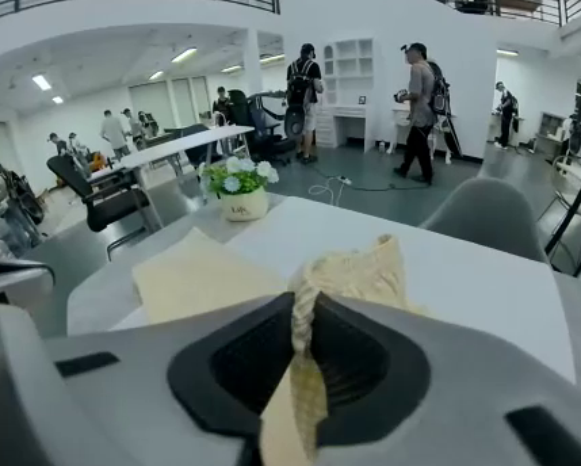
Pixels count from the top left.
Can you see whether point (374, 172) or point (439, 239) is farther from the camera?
For point (374, 172) versus point (439, 239), the deeper object is point (374, 172).
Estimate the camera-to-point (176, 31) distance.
Point (176, 31) has a depth from the camera of 2.3 m.
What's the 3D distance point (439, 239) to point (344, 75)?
The Euclidean distance from point (439, 239) to point (344, 75) measures 3.8 m.
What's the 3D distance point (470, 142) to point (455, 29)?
Point (470, 142) and point (455, 29) sit about 1.8 m from each other.
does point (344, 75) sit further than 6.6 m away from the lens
No.
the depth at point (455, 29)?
Point (455, 29) is at a depth of 1.5 m.
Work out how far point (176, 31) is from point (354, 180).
The actual distance between point (176, 31) and point (354, 180) is close to 4.1 m.
